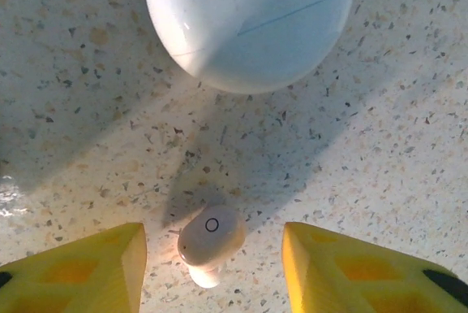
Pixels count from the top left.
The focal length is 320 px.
the white earbud horizontal offset from tool tip - 0.1 cm to the left.
